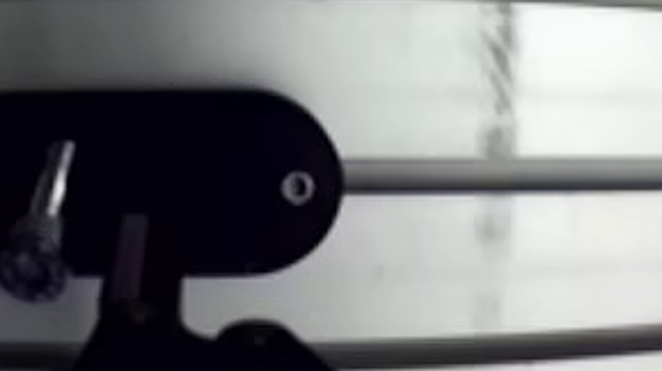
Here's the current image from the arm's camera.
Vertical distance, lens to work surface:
0.215 meters
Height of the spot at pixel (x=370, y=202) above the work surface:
0.000 meters
